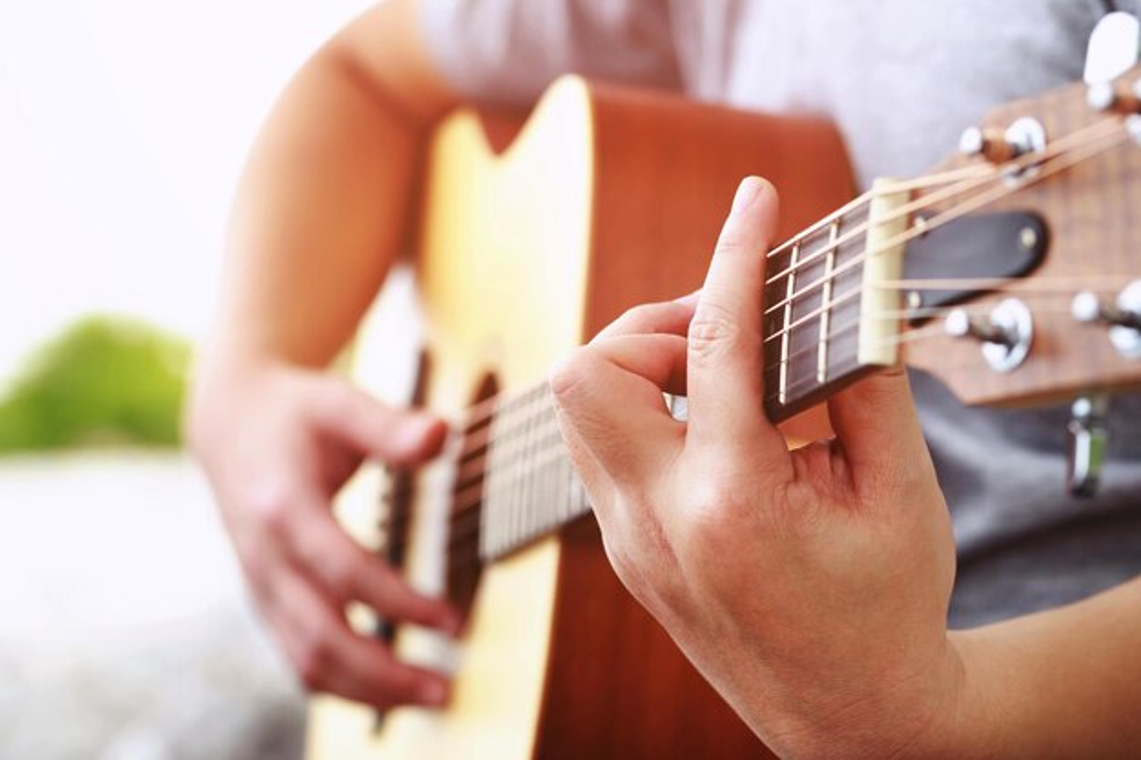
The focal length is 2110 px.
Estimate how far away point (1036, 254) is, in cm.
86.9
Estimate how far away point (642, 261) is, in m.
1.231
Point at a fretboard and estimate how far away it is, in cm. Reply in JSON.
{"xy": [795, 370], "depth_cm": 90.8}
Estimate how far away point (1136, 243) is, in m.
0.831
